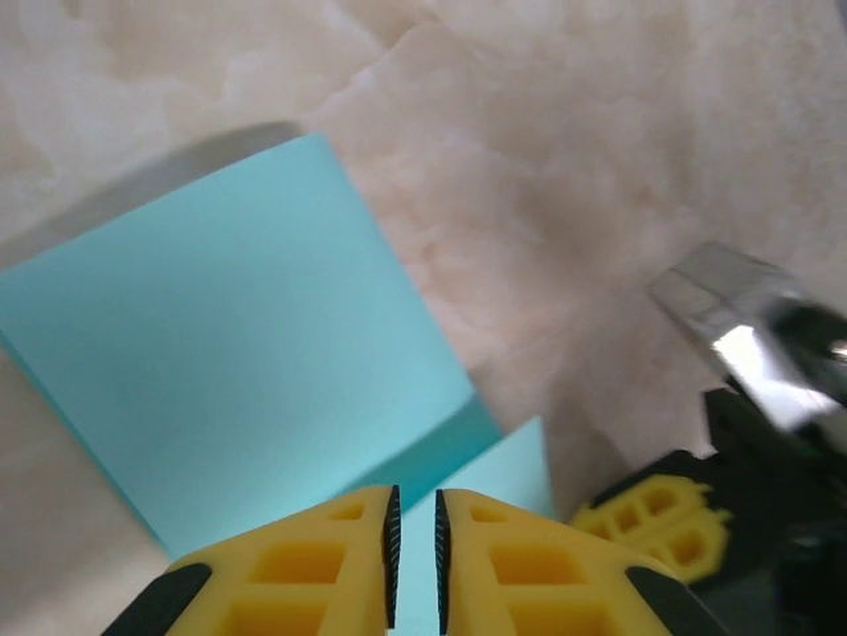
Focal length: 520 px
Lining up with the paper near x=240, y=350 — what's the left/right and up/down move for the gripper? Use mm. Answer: 48 millimetres to the left and 4 millimetres up
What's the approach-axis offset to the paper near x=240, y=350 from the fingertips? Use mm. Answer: 52 millimetres
